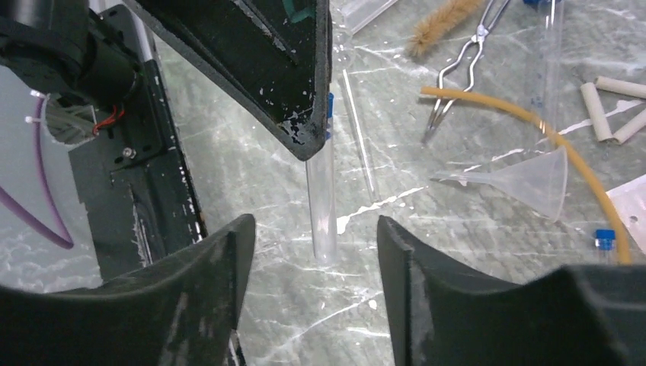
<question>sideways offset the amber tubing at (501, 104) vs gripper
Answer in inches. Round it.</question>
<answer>7 inches to the right</answer>
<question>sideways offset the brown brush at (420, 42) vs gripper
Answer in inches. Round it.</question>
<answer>4 inches to the right</answer>
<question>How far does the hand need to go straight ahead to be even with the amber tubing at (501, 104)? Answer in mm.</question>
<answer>175 millimeters</answer>
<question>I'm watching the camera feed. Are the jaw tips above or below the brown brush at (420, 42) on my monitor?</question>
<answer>below</answer>
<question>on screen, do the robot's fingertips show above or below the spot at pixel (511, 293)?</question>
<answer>above</answer>
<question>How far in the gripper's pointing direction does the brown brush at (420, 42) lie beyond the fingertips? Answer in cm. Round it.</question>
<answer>23 centimeters</answer>
